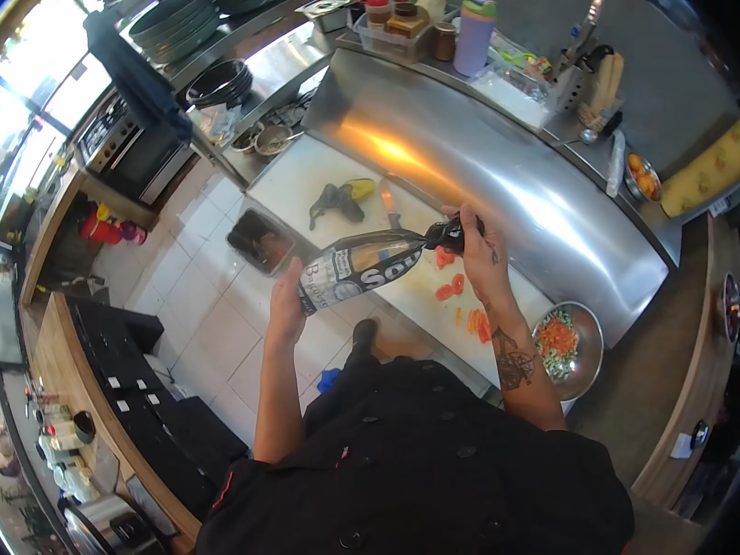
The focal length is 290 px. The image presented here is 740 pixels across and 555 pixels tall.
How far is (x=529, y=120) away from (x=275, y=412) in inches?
31.36

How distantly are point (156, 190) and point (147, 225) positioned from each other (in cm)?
29.2

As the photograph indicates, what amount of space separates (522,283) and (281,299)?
0.61 metres

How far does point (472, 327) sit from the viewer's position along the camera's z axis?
686 mm

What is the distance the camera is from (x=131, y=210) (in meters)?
1.48

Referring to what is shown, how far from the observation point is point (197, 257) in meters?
1.68

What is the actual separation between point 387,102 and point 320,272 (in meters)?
0.66

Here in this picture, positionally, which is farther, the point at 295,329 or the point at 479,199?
the point at 479,199

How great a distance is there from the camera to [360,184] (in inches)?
30.09

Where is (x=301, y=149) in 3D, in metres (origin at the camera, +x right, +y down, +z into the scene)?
(-0.216, -0.416, 0.840)

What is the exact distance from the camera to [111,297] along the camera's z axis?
169.9 cm

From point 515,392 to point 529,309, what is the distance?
0.36 m

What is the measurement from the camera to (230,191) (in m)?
1.77

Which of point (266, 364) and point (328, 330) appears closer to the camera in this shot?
point (266, 364)

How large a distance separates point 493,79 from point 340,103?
1.590 feet

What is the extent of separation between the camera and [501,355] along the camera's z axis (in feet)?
1.29

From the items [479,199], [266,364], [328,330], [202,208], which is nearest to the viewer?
[266,364]

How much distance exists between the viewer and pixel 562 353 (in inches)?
24.51

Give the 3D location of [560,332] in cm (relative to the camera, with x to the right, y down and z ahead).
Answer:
(49.8, 13.9, 60.8)

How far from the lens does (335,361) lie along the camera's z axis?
1.50 meters

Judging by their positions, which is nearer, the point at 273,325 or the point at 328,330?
the point at 273,325

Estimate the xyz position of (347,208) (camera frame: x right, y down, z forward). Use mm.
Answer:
(-57, -183, 741)

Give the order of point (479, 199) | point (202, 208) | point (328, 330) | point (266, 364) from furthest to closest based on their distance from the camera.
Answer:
point (202, 208), point (328, 330), point (479, 199), point (266, 364)
